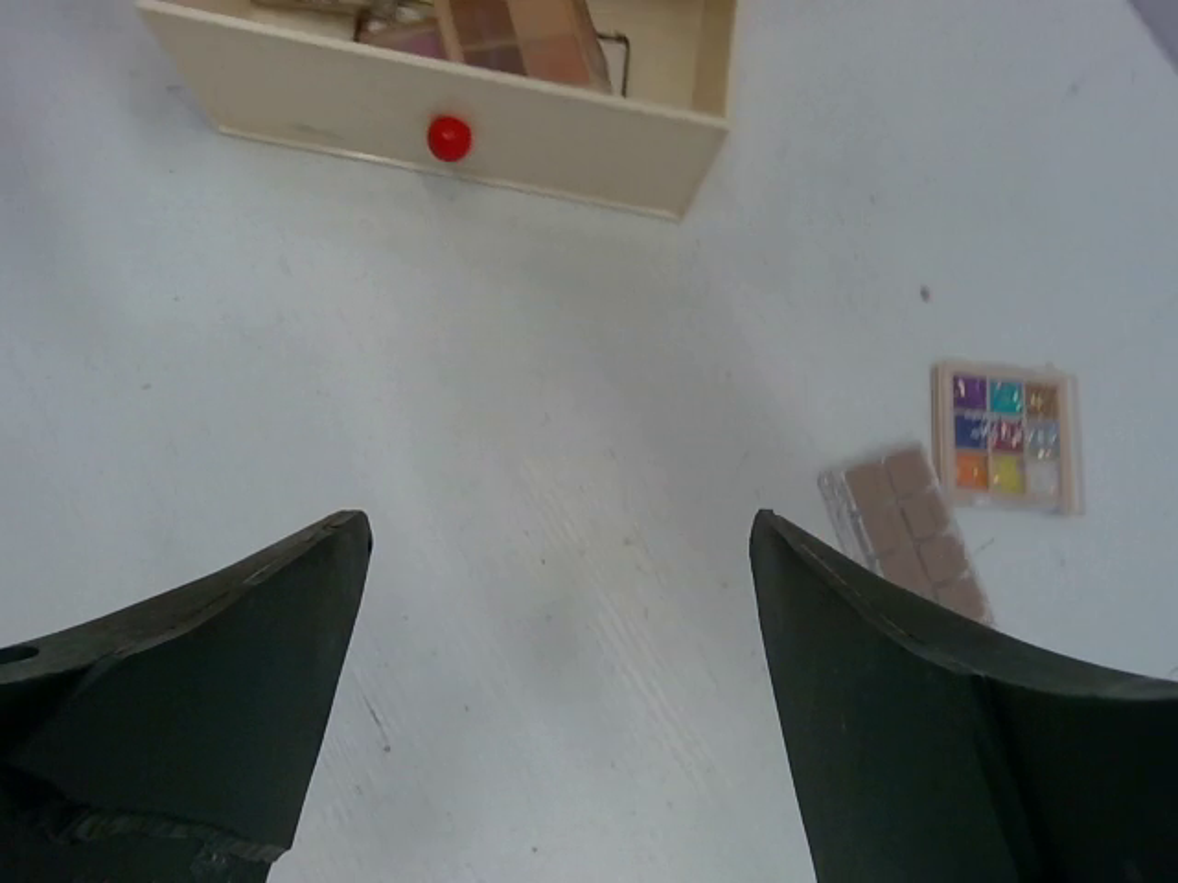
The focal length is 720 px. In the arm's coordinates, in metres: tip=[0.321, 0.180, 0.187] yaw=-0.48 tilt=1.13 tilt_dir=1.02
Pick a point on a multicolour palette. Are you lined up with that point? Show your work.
Multicolour palette: pixel (1004, 422)
Where the gripper would land if it went straight down: (519, 580)
Error right in the image: about 0.231 m
Error up in the image: about 0.078 m
Image right, in the arm's axes = (cos(yaw), sin(yaw)) = (cos(-0.48), sin(-0.48)) = (0.887, -0.462)
Image up, in the arm's axes = (-sin(yaw), cos(yaw)) = (0.462, 0.887)
Move = error right * image right + error up * image up = 0.231 * (0.887, -0.462) + 0.078 * (0.462, 0.887) = (0.241, -0.038) m
Goal = tip + move = (0.321, 0.180) + (0.241, -0.038) = (0.562, 0.142) m
Length of the move = sqrt(0.241^2 + (-0.038)^2) = 0.244 m
Lined up (within 0.02 m)? 0.244 >= 0.02, so no
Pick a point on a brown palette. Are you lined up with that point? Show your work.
Brown palette: pixel (886, 501)
Where the gripper would land if it went straight down: (519, 580)
Error right in the image: about 0.164 m
Error up in the image: about 0.037 m
Image right, in the arm's axes = (cos(yaw), sin(yaw)) = (cos(-0.48), sin(-0.48)) = (0.887, -0.462)
Image up, in the arm's axes = (-sin(yaw), cos(yaw)) = (0.462, 0.887)
Move = error right * image right + error up * image up = 0.164 * (0.887, -0.462) + 0.037 * (0.462, 0.887) = (0.163, -0.043) m
Goal = tip + move = (0.321, 0.180) + (0.163, -0.043) = (0.484, 0.137) m
Length of the move = sqrt(0.163^2 + (-0.043)^2) = 0.169 m
Lined up (within 0.02 m)? 0.169 >= 0.02, so no
